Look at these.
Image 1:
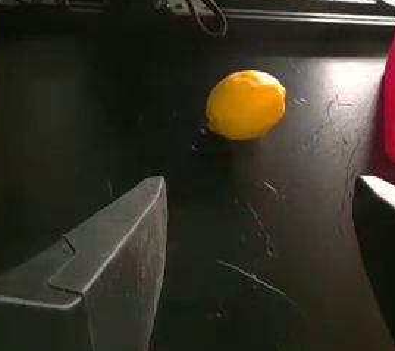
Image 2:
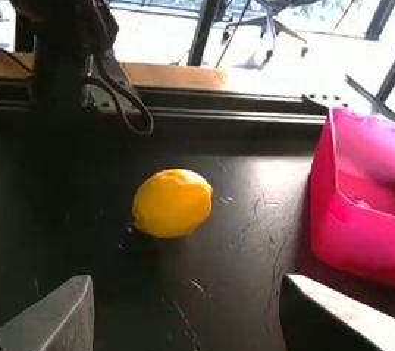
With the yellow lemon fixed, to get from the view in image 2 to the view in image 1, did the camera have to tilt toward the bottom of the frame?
Yes
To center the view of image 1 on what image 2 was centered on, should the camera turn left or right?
Right
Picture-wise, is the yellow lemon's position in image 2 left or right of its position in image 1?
Left
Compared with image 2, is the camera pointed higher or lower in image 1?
Lower
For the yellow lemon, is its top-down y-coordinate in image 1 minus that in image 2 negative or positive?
Negative
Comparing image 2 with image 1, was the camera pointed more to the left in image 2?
No
